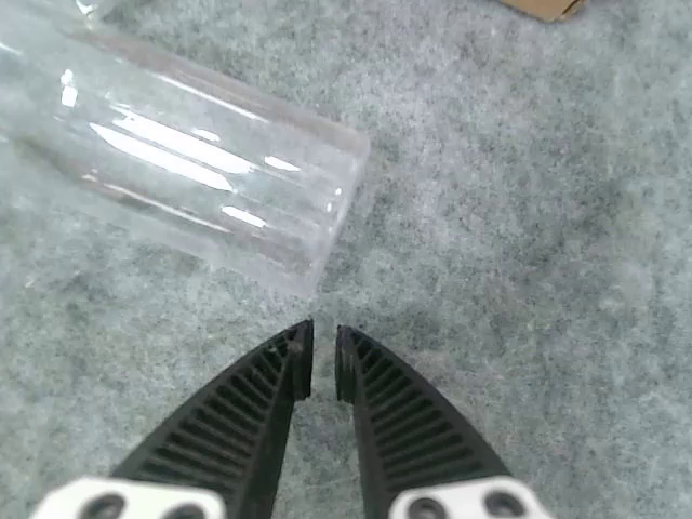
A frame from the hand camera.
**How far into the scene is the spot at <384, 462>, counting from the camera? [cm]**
Somewhere near 8.7 cm.

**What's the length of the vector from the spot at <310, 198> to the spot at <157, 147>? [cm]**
~4.7 cm

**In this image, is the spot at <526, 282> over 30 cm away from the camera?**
No

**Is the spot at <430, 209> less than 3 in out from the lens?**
No

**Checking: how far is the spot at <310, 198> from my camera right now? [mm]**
The camera is 148 mm from the spot at <310, 198>.

